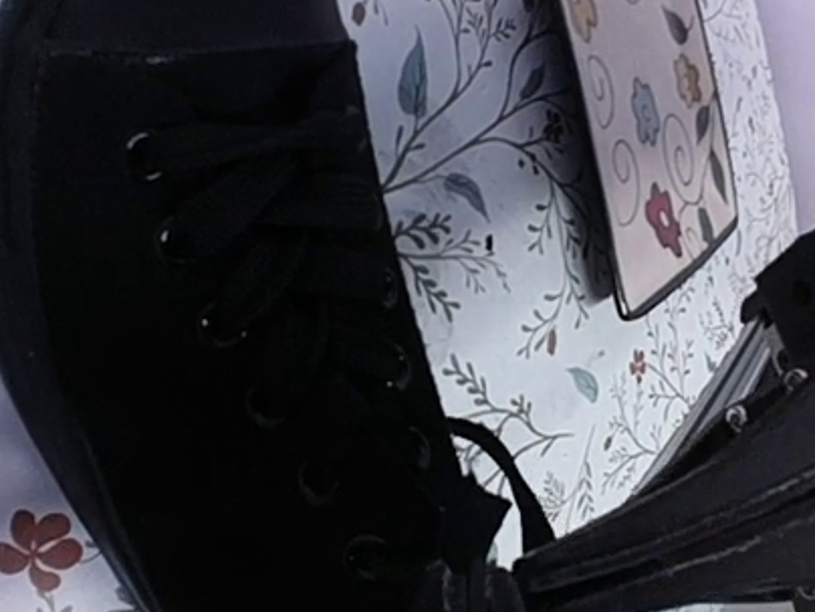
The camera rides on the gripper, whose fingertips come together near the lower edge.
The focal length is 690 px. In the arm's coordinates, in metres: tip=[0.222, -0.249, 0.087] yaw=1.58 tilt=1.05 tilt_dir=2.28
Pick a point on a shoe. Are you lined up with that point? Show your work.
Shoe: at (204, 340)
Going straight down, the gripper lands at: (323, 552)
Offset right in the image ≈ -0.016 m
Offset up in the image ≈ 0.038 m
Image right, in the arm's axes = (cos(yaw), sin(yaw)) = (cos(1.58), sin(1.58)) = (-0.009, 1.000)
Image up, in the arm's axes = (-sin(yaw), cos(yaw)) = (-1.000, -0.009)
Move = offset right * image right + offset up * image up = -0.016 * (-0.009, 1.000) + 0.038 * (-1.000, -0.009) = (-0.038, -0.016) m
Target = tip + move = (0.222, -0.249) + (-0.038, -0.016) = (0.184, -0.265) m
Length of the move = sqrt((-0.038)^2 + (-0.016)^2) = 0.041 m
Lined up (within 0.02 m)? 0.041 >= 0.02, so no
